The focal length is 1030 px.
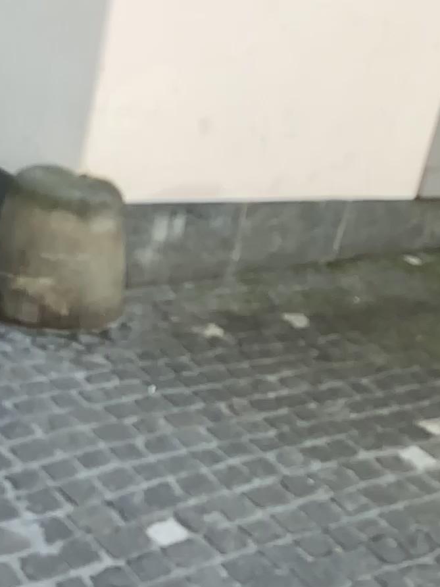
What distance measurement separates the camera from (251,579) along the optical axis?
230 centimetres

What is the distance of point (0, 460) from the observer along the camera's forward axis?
2.63 m

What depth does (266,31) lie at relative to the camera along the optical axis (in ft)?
12.4

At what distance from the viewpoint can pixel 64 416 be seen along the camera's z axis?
2895 millimetres

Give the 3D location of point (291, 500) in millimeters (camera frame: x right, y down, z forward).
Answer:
(183, 533, 2635)

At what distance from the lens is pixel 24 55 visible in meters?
3.91

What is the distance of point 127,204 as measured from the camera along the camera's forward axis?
3.63 metres

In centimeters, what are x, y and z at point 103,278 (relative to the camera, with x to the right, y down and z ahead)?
(-38, -5, 347)

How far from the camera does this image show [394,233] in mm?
4900

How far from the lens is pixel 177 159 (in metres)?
3.73

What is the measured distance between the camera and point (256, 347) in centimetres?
355

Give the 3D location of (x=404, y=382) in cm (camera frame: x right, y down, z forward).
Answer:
(63, 30, 348)
